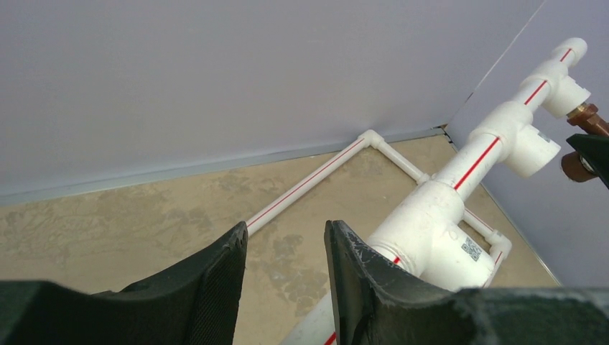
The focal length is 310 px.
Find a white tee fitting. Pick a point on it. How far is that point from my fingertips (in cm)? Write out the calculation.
Where the fingertips would meet: pixel (292, 227), depth ≈ 14.8 cm
White tee fitting: pixel (529, 150), depth ≈ 24.3 cm
Forward = object depth - fingertip depth = 24.3 - 14.8 = 9.5 cm
Right of the fingertips ≈ 18.3 cm
Down from the fingertips ≈ -4.5 cm
Straight-line distance = √(forward² + right² + down²) = √(9.5² + 18.3² + (-4.5)²) = 21.1 cm
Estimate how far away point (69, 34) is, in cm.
35.3
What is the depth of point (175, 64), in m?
0.430
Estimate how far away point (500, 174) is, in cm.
79.4
